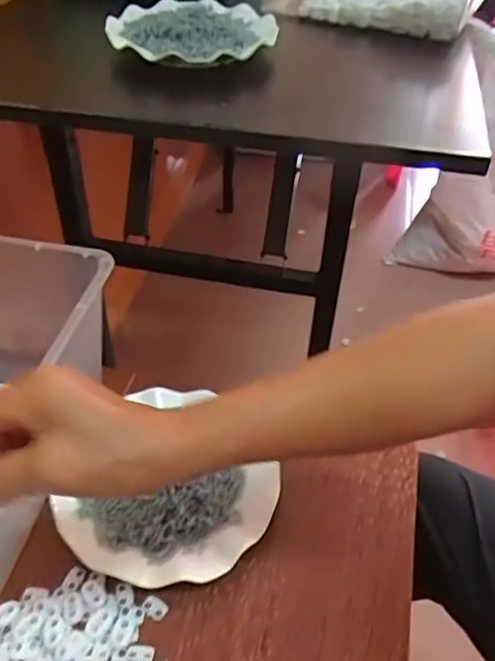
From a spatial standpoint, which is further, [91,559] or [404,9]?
[404,9]

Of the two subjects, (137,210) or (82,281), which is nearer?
(82,281)

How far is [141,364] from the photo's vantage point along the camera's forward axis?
1681 mm

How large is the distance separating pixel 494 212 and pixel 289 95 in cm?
94.6

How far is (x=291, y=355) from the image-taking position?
167.6 cm

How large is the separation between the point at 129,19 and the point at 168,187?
1123 millimetres

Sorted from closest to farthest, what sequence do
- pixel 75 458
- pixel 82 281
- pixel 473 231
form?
pixel 75 458, pixel 82 281, pixel 473 231

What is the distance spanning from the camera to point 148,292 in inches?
61.51

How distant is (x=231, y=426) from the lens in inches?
11.77

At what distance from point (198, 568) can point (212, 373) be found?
4.157 ft

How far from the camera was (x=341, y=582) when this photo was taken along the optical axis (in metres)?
0.457

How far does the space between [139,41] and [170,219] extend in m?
1.292

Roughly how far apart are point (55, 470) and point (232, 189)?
65.01 inches

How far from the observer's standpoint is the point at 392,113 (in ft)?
2.159

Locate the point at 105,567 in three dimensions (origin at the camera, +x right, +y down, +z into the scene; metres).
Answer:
(-0.107, 0.178, 0.434)

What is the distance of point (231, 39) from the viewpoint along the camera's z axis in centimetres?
66.0

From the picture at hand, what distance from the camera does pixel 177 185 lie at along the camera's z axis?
1827 millimetres

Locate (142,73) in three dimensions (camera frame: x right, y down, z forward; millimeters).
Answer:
(-111, -269, 639)

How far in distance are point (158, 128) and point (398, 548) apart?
0.427 m

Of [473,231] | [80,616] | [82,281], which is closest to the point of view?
[80,616]

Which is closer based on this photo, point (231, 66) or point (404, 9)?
point (231, 66)

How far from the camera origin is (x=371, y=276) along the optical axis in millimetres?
1893

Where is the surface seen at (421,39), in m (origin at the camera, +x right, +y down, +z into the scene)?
(0.214, -0.356, 0.755)
